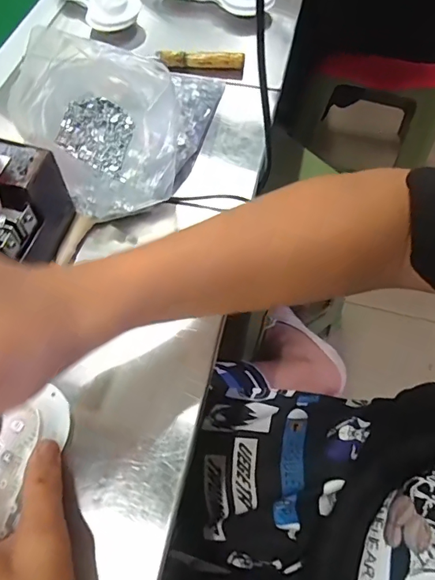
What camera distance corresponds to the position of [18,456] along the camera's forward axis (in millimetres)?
276

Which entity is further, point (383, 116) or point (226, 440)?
point (383, 116)

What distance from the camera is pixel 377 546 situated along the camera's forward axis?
1.099ft

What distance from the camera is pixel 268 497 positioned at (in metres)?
0.41

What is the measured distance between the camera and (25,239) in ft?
0.95

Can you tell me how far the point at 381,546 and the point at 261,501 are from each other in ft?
0.34

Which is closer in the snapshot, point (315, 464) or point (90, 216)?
point (90, 216)

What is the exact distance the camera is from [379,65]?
89.9 cm

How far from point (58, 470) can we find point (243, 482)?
200 millimetres

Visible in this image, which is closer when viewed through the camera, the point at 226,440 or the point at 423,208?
the point at 423,208

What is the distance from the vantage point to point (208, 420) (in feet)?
1.49

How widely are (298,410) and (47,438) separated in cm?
25.1

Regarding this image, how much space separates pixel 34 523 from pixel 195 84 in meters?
0.38

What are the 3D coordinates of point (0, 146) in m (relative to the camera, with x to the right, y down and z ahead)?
(-0.161, -0.107, 0.293)

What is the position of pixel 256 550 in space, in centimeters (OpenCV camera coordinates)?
(2.9, 21.6, 40.4)

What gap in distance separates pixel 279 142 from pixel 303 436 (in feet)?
1.60

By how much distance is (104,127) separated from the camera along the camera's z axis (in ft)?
1.33

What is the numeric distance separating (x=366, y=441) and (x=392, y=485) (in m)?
0.04

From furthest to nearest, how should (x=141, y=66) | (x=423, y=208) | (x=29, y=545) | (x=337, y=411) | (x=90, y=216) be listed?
(x=337, y=411) → (x=90, y=216) → (x=141, y=66) → (x=423, y=208) → (x=29, y=545)

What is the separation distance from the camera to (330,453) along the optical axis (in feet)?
1.32

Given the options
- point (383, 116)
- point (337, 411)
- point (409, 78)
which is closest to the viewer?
point (337, 411)

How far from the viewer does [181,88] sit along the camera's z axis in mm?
399

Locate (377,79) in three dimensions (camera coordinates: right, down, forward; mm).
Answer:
(347, -467, 935)
